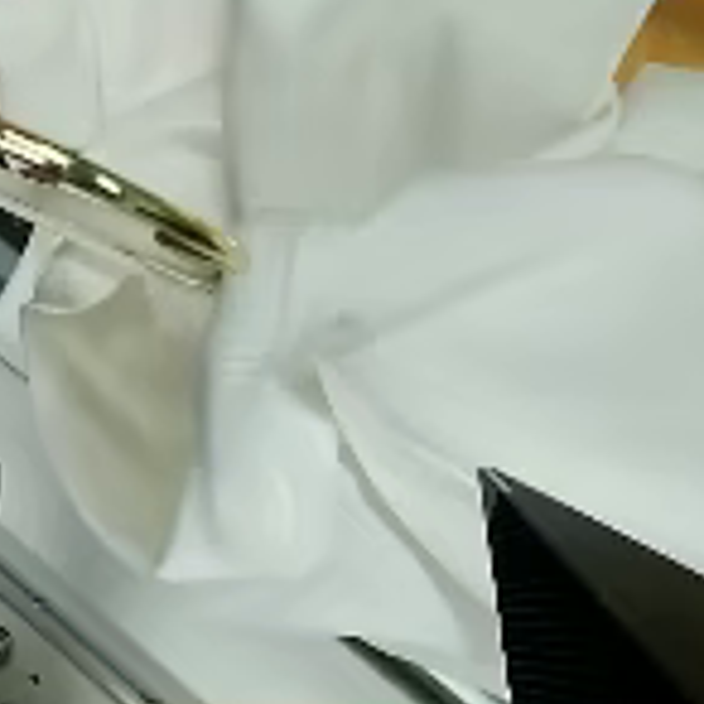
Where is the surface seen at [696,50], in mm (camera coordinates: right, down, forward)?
(133, -117, 451)

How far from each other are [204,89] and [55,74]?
76 mm

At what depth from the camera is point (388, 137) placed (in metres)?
0.442

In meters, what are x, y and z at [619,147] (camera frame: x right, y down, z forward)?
(0.099, -0.077, 0.429)

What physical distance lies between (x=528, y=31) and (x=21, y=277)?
0.244 meters

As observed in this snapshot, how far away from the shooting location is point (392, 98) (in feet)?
1.453

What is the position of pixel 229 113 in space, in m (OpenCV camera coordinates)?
(-0.051, -0.099, 0.459)

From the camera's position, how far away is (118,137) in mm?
479

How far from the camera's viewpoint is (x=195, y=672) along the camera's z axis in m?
0.495

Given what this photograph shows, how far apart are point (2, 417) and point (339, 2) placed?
9.83 inches

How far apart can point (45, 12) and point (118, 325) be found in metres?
0.155

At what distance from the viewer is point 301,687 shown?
0.484m

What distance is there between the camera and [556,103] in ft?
1.411

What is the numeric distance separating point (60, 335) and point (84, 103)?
109mm

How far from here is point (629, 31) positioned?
17.07 inches

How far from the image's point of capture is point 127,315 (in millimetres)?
462

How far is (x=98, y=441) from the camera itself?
0.457 metres

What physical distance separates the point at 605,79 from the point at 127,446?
0.778 ft
